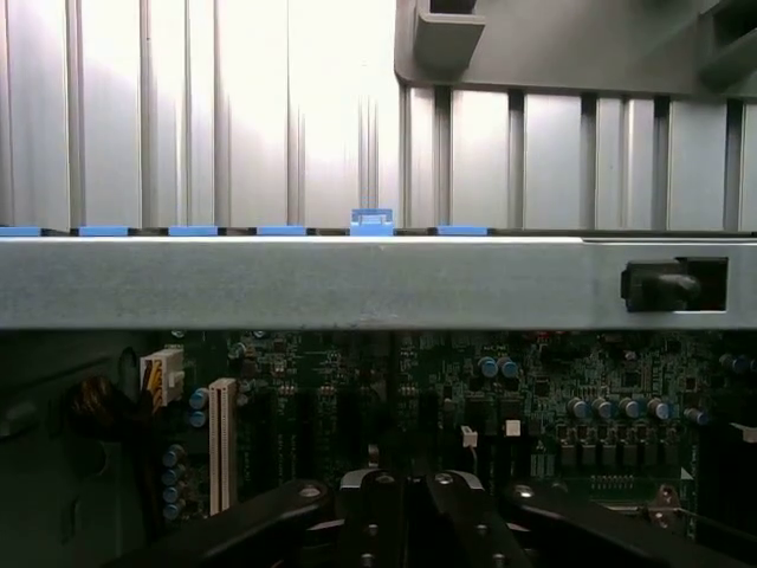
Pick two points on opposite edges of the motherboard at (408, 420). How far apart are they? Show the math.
True size ≈ 27.6 cm
Edge pixels: (160, 428), (709, 412)
Size in pixels = √((709 − 160)² + (428 − 412)²) = 549 px
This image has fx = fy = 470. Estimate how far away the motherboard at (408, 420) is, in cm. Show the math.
Distance = focal length × true size ÷ size in pixels = 470 × 27.6 ÷ 549 = 23.6 cm
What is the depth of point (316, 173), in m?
0.247
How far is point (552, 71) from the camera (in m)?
0.243
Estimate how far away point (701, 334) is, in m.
0.234
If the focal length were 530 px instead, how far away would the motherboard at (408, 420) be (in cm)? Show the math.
Distance = focal length × true size ÷ size in pixels = 530 × 27.6 ÷ 549 = 26.6 cm
